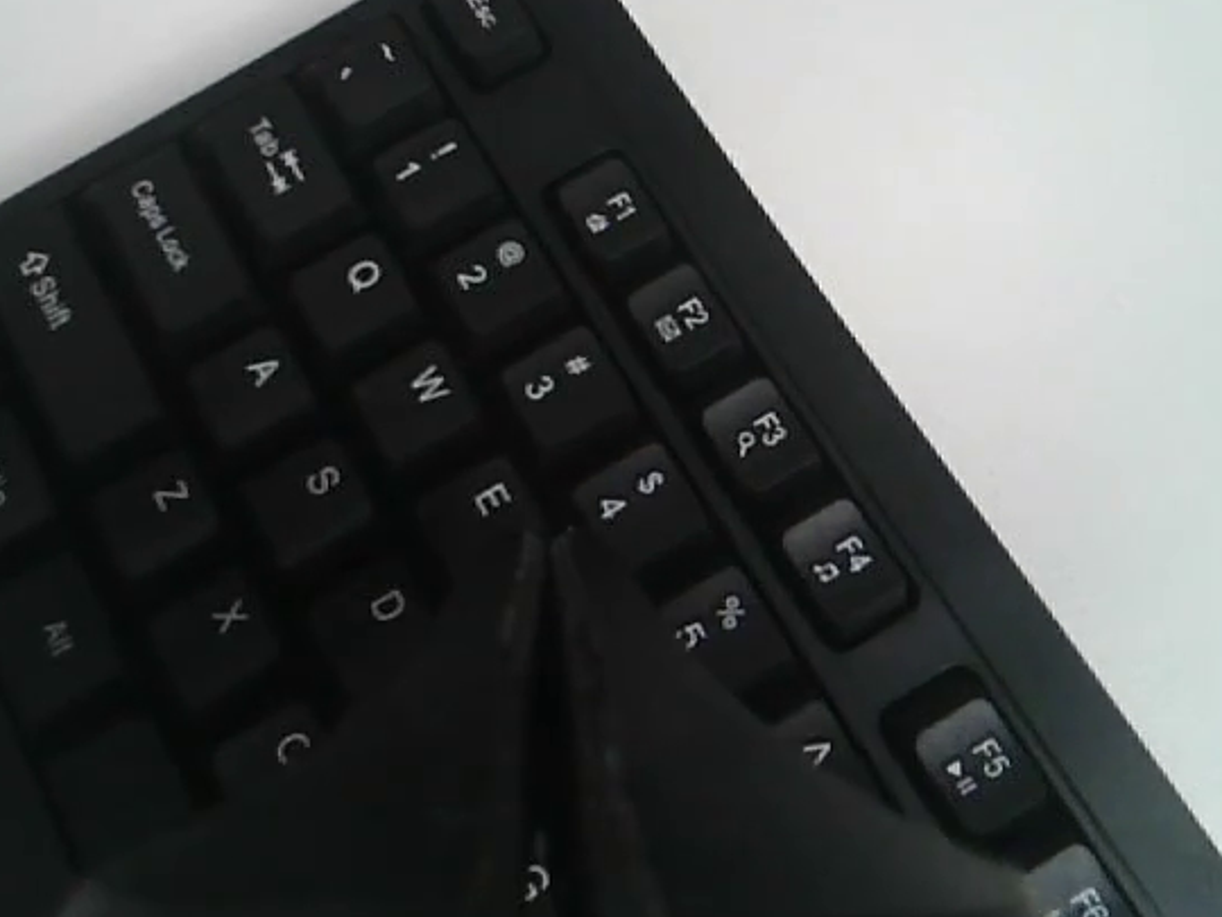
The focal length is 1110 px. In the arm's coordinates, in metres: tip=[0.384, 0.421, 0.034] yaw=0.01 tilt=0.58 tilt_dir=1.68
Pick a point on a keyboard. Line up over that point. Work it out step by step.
Keyboard: pixel (428, 288)
Going straight down, the gripper lands at: (550, 661)
Error right in the picture ≈ -0.017 m
Error up in the picture ≈ 0.050 m
Picture right, in the arm's axes = (cos(yaw), sin(yaw)) = (cos(0.01), sin(0.01)) = (1.000, 0.010)
Picture up, in the arm's axes = (-sin(yaw), cos(yaw)) = (-0.010, 1.000)
Move = error right × picture right + error up × picture up = -0.017 × (1.000, 0.010) + 0.050 × (-0.010, 1.000) = (-0.018, 0.050) m
Goal = tip + move = (0.384, 0.421) + (-0.018, 0.050) = (0.366, 0.471) m
Length of the move = √((-0.018)² + 0.050²) = 0.053 m
Lined up before moving (within 0.02 m)? 0.053 ≥ 0.02, so no
